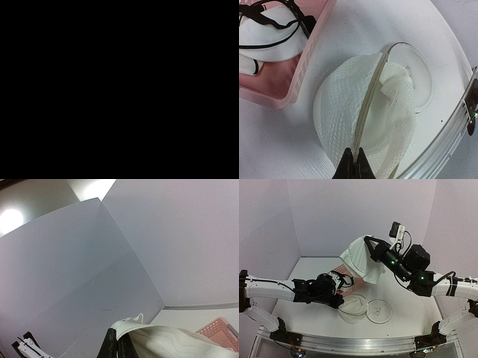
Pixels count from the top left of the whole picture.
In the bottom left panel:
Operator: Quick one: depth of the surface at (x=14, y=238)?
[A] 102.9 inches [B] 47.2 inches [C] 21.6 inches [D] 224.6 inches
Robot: C
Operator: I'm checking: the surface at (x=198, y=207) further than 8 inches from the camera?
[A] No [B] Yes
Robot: B
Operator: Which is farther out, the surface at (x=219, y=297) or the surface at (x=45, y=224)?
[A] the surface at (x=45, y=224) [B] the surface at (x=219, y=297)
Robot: A
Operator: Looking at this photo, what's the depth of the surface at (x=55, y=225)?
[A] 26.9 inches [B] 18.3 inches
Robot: A
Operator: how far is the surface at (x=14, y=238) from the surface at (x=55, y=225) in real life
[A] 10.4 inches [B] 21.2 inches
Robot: A
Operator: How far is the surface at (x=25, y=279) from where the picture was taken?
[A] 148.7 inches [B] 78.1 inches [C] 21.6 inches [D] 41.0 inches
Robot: C
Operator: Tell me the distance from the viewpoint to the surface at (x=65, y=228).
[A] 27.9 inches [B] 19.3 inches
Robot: A
